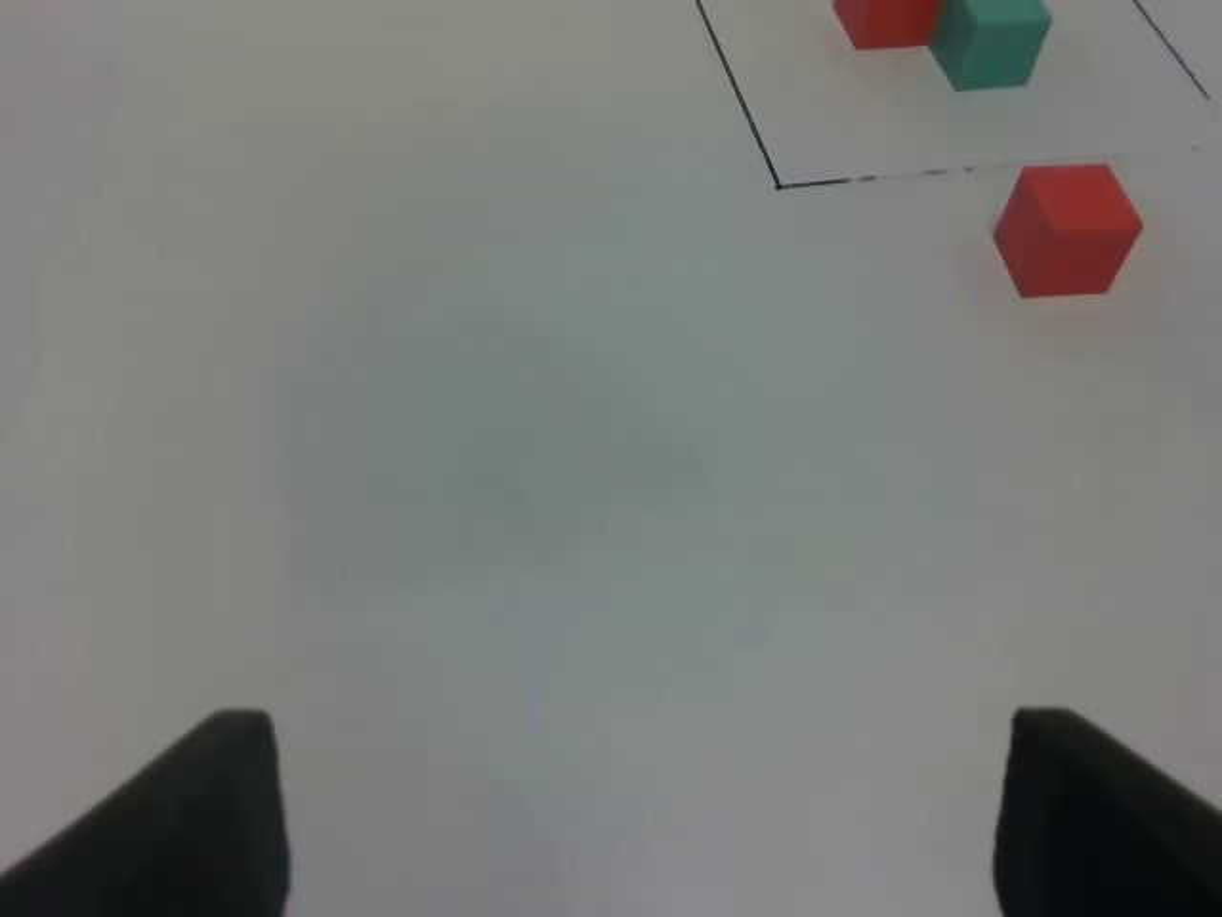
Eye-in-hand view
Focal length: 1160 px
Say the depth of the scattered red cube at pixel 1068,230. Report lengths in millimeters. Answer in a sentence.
Along the camera's viewing axis, the scattered red cube at pixel 1068,230 is 475 millimeters out.
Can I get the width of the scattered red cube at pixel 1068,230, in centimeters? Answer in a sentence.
A gripper closing on the scattered red cube at pixel 1068,230 needs an opening of about 5.9 centimeters.
